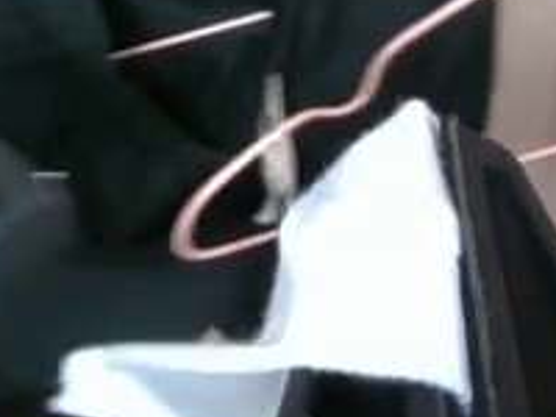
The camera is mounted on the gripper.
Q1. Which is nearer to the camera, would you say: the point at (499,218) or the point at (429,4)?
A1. The point at (499,218).

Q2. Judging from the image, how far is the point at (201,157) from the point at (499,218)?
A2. 44.8 centimeters.

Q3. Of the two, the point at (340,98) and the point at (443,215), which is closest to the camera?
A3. The point at (443,215).

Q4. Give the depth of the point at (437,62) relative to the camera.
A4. 64.7 centimeters.

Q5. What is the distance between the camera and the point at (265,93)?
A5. 59.6 centimeters.

